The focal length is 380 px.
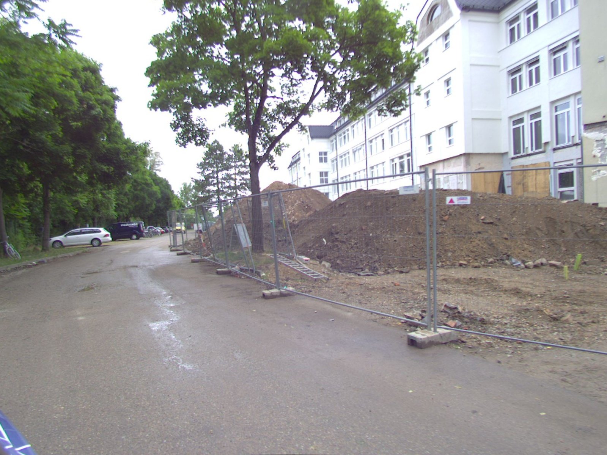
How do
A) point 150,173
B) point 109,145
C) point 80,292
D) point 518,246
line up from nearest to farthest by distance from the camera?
point 80,292
point 518,246
point 109,145
point 150,173

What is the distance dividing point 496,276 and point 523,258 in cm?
245

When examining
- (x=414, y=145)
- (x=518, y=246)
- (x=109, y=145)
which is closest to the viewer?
(x=518, y=246)

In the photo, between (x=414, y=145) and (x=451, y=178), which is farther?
(x=414, y=145)

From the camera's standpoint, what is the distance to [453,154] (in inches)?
1258

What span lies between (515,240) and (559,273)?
8.11 ft

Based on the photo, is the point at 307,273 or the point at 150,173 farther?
the point at 150,173

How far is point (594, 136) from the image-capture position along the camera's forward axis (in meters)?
19.0

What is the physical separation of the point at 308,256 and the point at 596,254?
806 cm

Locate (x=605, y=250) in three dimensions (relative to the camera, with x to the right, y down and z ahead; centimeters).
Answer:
(811, 59, 1044)

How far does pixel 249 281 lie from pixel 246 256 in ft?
6.93

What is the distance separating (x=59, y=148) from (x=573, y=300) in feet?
62.1

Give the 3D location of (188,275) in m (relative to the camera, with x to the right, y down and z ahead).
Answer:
(-3.18, 1.29, 10.36)

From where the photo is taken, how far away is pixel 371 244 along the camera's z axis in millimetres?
11712

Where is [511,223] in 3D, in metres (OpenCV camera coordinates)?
(6.11, -0.11, 11.30)

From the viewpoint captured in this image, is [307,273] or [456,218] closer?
[307,273]

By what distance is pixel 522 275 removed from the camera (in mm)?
8252

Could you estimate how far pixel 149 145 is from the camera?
22.1m

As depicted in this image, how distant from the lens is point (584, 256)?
10322 millimetres

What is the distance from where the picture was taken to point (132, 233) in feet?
135

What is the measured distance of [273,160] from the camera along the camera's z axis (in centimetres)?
1608

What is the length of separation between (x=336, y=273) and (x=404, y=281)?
7.50 ft

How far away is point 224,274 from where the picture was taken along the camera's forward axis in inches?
403
